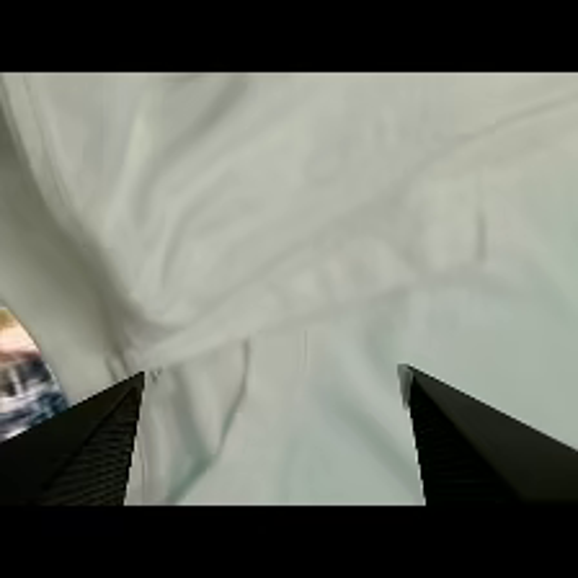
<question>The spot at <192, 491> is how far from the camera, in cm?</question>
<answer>27.7</answer>
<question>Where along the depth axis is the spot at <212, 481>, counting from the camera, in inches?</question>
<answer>11.0</answer>
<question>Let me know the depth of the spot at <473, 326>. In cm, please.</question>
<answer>31.9</answer>
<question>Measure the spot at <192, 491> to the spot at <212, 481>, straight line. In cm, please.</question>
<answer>1.0</answer>
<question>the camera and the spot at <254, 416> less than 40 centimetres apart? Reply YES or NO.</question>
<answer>YES</answer>
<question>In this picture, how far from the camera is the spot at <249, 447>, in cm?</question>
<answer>28.4</answer>
